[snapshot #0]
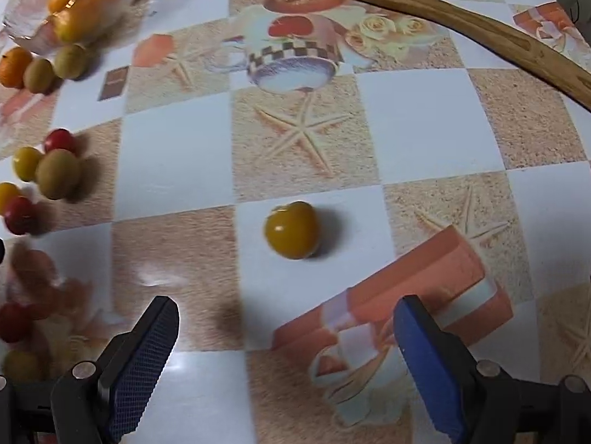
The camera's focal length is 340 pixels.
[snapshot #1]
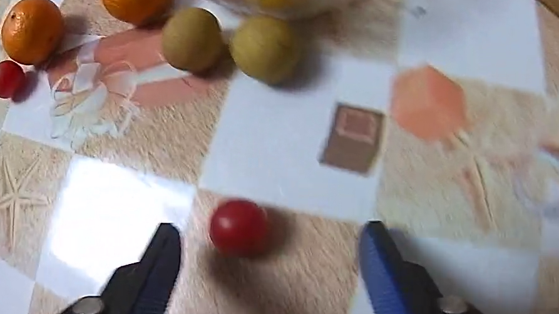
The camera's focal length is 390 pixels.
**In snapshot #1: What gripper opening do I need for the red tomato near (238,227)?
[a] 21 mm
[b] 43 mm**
[a]

